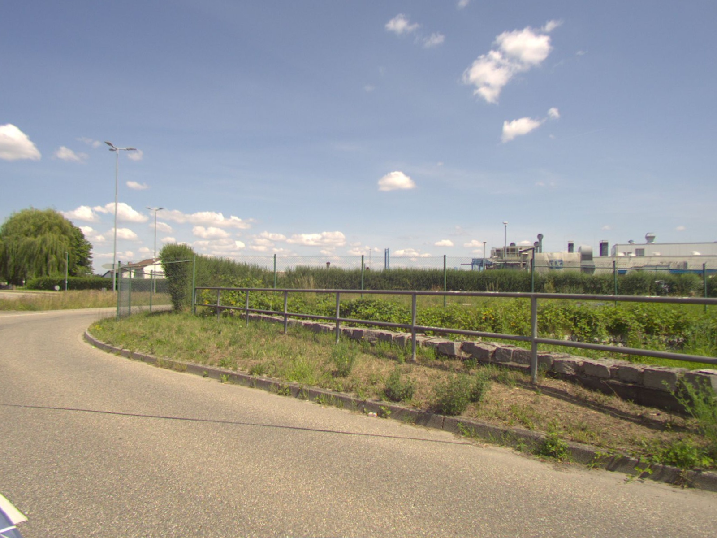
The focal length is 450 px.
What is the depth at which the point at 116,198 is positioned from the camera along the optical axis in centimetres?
2848

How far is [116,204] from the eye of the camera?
28494 millimetres

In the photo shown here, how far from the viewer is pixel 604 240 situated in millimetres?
77363

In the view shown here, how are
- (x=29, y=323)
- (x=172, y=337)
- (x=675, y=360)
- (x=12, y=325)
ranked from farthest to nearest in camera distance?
(x=29, y=323), (x=12, y=325), (x=675, y=360), (x=172, y=337)

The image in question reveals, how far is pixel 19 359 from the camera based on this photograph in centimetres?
787

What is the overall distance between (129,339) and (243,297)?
4235mm

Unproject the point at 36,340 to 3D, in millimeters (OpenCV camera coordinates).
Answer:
(-8072, 1757, 10624)

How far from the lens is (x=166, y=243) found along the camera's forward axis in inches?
667

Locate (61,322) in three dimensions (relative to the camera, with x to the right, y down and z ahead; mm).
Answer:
(-11484, 2008, 16447)

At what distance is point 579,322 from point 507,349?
403cm

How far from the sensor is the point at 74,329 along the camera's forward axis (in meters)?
13.9

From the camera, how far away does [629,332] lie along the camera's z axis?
48.0 feet

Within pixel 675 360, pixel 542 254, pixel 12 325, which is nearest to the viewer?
pixel 675 360

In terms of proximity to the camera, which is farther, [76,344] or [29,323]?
[29,323]

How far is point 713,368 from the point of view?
487 inches

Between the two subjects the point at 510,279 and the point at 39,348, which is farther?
the point at 510,279

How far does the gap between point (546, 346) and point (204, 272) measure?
14.9m

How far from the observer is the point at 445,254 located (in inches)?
599

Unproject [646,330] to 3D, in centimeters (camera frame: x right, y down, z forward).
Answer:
(890, 185, 1462)

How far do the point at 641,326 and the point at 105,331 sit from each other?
51.9 ft

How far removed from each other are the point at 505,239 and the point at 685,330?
20487 millimetres

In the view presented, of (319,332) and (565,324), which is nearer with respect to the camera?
(319,332)

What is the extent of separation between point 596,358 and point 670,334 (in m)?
4.67
